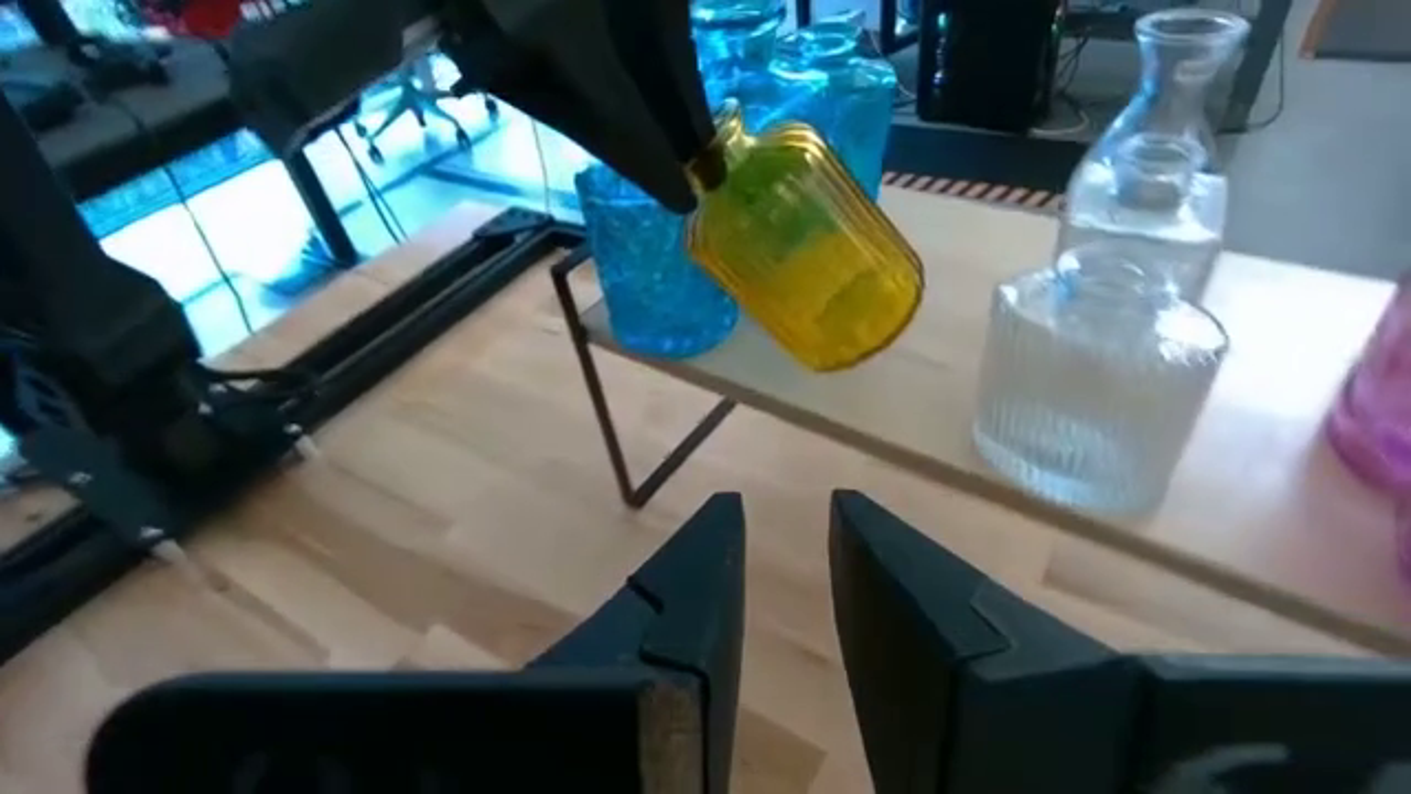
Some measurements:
[INFO] the yellow vase at (796,243) physical width: 55 millimetres.
[INFO] the yellow vase at (796,243) length: 93 millimetres.
